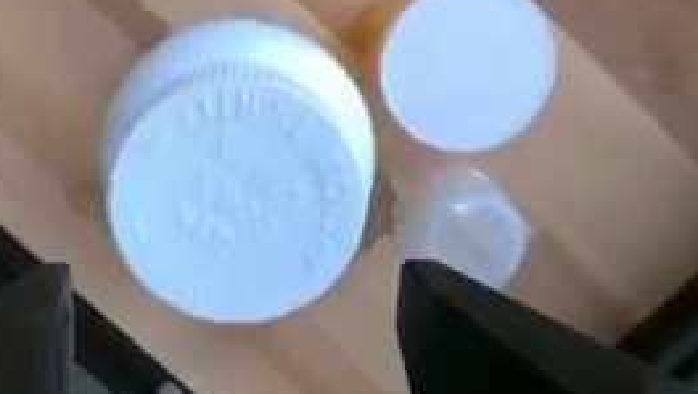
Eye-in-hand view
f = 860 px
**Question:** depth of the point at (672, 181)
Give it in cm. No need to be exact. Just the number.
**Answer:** 31

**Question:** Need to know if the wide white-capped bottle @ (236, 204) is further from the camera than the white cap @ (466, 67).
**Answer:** No.

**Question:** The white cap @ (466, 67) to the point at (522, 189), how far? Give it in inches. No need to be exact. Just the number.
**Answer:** 3

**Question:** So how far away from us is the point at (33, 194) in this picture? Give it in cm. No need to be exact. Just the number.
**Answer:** 29

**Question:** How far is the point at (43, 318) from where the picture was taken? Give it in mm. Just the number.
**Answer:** 84

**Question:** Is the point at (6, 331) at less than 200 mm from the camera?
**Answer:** Yes.

